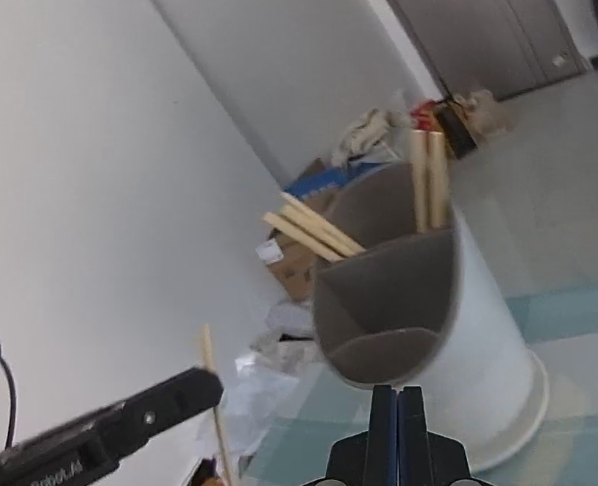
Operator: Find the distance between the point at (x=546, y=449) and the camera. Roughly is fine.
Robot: 230 mm
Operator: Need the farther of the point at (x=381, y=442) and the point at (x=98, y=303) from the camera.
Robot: the point at (x=98, y=303)
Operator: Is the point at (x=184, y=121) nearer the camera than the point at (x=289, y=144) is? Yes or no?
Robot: yes
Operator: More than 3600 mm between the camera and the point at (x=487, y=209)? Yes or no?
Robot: no
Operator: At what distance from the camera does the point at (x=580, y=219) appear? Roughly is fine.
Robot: 1054 mm
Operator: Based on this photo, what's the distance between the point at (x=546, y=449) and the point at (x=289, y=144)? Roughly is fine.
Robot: 1551 mm
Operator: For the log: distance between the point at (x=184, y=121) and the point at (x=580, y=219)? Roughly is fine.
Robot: 1192 mm
